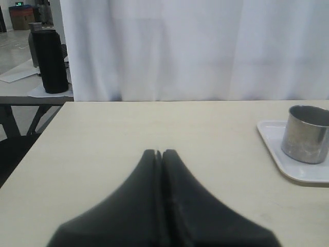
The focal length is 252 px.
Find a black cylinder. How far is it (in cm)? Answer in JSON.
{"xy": [49, 61], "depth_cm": 73.5}
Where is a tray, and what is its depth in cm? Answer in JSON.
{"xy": [288, 170], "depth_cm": 43.9}
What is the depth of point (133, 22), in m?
0.597
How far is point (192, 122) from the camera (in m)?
0.593
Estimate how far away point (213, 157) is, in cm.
47.1
